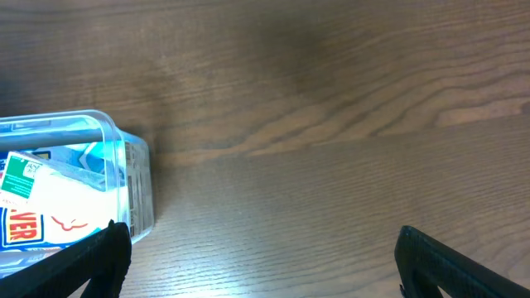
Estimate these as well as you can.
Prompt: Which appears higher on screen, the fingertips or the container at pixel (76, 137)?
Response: The container at pixel (76, 137) is higher in the photo.

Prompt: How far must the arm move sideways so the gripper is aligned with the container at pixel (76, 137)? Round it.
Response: 7 in to the left to line up with the container at pixel (76, 137).

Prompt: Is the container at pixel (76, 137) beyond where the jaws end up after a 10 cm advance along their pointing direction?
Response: Yes

